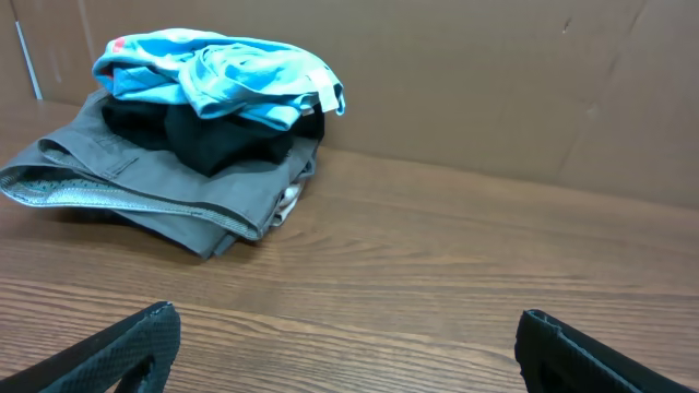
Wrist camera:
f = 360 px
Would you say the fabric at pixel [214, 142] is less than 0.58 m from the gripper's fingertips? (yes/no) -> Yes
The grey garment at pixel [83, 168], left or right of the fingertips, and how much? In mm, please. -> left 232
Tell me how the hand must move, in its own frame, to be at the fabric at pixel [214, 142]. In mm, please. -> left 124, down 25, forward 240
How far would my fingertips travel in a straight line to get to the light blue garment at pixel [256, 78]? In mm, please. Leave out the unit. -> 297
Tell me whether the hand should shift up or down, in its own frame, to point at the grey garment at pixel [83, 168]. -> down
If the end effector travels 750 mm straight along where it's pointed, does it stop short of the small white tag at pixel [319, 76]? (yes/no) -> No
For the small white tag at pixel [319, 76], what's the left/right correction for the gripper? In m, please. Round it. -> left 0.03
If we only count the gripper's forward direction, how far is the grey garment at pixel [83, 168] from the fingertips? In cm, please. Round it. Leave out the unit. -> 21
